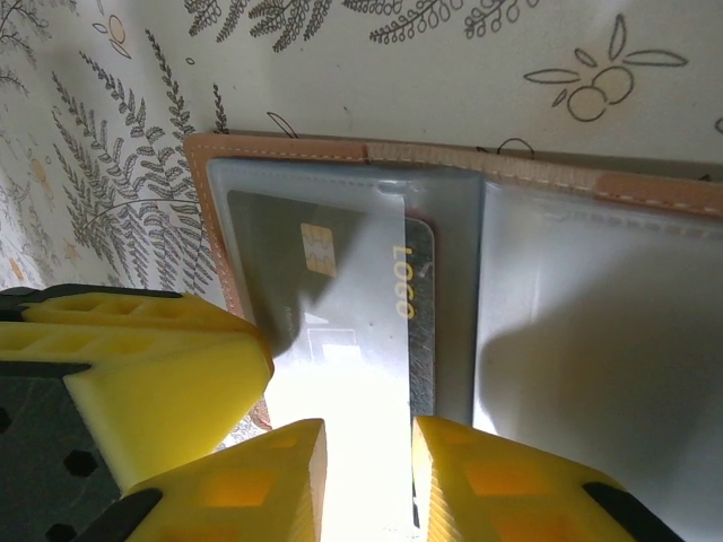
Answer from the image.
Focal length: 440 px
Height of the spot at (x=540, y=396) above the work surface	0 mm
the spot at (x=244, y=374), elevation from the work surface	25 mm
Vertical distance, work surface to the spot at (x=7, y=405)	65 mm
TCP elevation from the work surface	19 mm
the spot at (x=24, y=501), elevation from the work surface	70 mm
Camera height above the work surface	72 mm
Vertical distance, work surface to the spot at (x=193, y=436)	41 mm
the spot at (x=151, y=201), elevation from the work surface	0 mm
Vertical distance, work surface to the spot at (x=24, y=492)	69 mm
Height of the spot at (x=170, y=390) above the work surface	41 mm
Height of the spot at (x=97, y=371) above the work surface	51 mm
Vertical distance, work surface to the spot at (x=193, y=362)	35 mm
